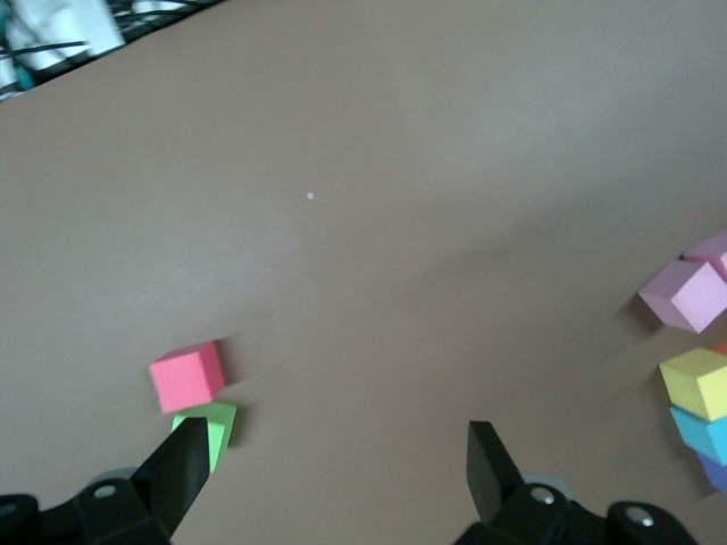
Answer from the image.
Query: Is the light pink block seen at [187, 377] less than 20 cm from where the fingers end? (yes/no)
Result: No
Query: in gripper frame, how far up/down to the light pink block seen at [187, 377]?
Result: Down 8.4 cm
